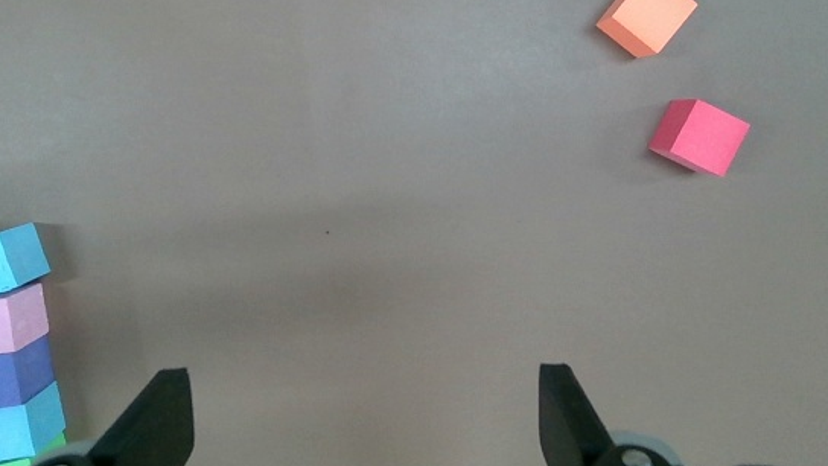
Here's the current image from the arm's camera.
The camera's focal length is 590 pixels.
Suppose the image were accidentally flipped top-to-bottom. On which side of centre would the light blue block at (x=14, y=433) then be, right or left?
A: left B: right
A
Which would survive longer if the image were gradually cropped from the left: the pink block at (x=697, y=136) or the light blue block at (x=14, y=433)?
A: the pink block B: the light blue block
A
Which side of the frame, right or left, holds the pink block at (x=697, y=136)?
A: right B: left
A
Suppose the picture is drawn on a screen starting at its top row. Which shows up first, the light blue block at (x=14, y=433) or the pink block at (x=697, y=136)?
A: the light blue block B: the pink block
B
